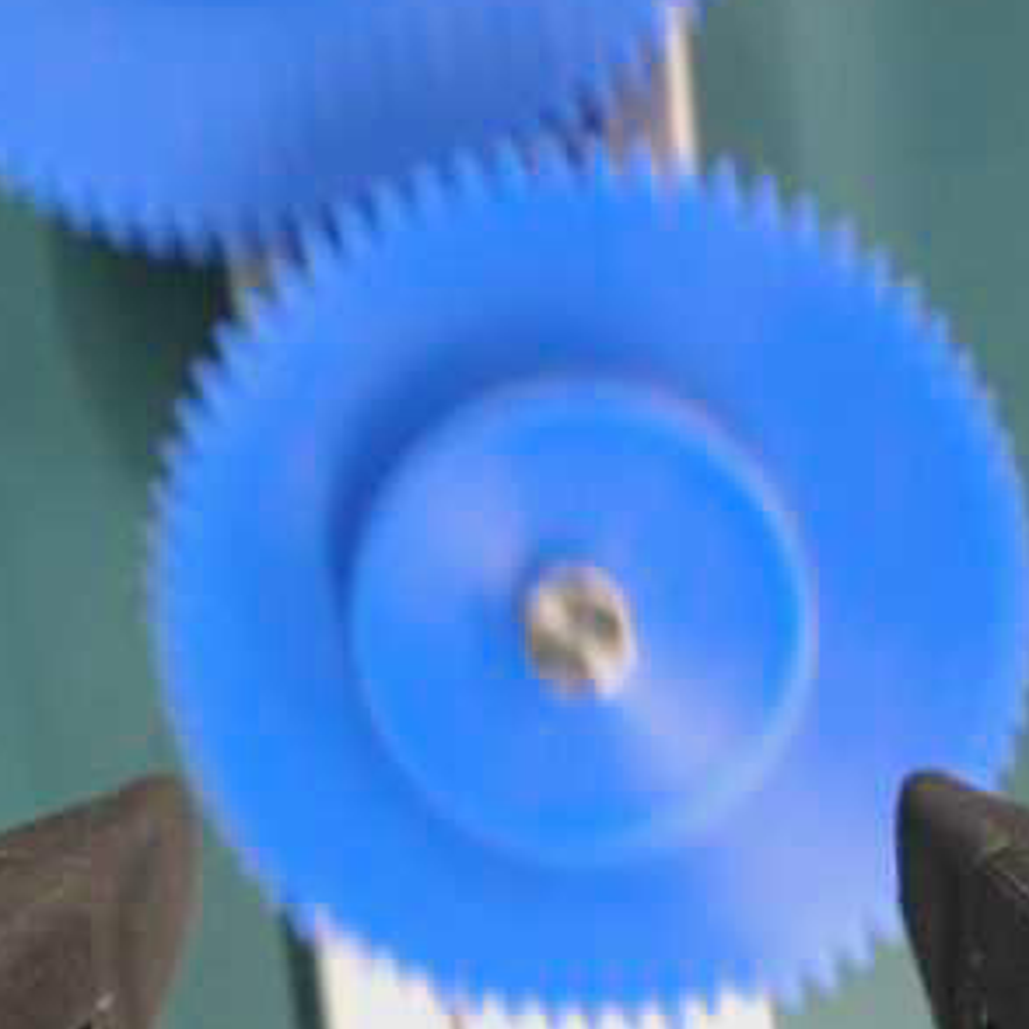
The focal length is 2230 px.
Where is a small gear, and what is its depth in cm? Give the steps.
Pixel: (593, 586)
Edges: (577, 1007), (610, 161)
Size in the image = sqrt((610 - 577)^2 + (1007 - 161)^2) = 847 px
Physical size ≈ 10.0 cm
Distance from the camera = focal length * physical size / size in the image = 2230 * 10.0 / 847 = 26.3 cm
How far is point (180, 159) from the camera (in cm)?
26.9
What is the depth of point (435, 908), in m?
0.268
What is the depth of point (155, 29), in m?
0.266
